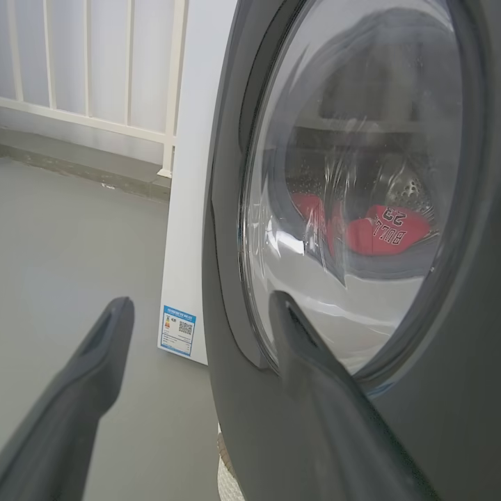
Question: Looking at the picture, what's the actual width of the small blue label seen at (179, 331)? No need to be exact.
Answer: 3 inches.

Question: Now determine: the white railing seen at (88, 78) or the small blue label seen at (179, 331), which is farther from the camera?
Answer: The white railing.

